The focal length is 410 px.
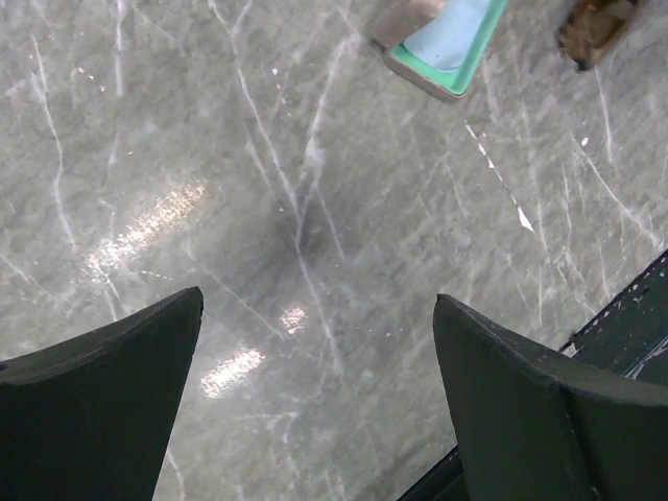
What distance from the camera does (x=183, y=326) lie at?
0.432 ft

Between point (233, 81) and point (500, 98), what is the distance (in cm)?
20.6

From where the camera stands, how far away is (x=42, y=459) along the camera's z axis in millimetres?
70

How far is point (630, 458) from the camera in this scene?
0.180 feet

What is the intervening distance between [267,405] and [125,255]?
146mm

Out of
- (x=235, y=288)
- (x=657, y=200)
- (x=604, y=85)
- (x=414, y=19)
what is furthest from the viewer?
(x=657, y=200)

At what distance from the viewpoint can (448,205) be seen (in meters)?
0.320

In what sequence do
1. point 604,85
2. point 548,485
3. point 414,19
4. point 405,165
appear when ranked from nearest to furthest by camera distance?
point 548,485
point 414,19
point 405,165
point 604,85

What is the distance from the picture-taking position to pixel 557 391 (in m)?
0.068

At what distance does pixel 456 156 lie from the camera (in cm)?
31.8

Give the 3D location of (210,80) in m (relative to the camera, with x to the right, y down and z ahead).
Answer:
(-0.082, -0.116, 0.273)

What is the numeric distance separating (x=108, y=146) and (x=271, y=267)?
0.435 feet

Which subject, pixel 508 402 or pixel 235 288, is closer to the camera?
pixel 508 402

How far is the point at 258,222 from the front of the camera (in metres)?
0.288

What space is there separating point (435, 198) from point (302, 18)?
0.532 feet

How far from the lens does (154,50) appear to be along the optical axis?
26.4 centimetres

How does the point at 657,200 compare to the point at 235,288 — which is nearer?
the point at 235,288

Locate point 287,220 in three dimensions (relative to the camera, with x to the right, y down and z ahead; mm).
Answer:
(-32, -23, 293)

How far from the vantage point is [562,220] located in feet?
1.133

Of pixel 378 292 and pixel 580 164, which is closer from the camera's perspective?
pixel 378 292

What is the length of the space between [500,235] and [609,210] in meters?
0.111

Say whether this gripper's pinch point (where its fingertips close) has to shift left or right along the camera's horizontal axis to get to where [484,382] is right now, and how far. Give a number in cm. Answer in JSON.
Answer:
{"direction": "right", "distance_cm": 4.3}

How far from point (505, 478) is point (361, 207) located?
0.764ft

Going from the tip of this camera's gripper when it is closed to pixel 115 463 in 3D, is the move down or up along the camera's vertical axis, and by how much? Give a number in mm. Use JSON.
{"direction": "down", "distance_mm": 30}

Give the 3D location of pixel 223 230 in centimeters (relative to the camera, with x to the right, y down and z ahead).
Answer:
(-7.5, -1.6, 28.3)

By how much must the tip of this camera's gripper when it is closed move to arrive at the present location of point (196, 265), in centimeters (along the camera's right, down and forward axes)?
(-8.8, -0.9, 13.2)

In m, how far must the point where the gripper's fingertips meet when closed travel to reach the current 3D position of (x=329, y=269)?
0.153
